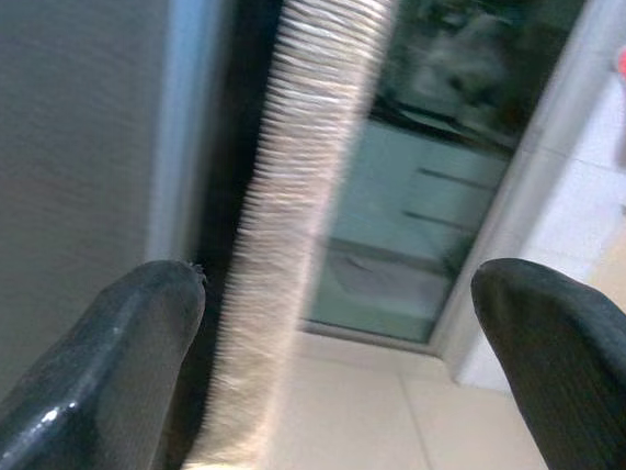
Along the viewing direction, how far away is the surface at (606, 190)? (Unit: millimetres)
1068 millimetres.

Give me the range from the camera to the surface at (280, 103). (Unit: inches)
3.8 inches.

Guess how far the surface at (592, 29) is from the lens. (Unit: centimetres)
99.4 centimetres.

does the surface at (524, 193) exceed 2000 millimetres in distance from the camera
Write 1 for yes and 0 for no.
0

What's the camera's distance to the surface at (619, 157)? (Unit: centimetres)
103.1 centimetres.

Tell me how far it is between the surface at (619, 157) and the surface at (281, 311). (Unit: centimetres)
117.5 centimetres.

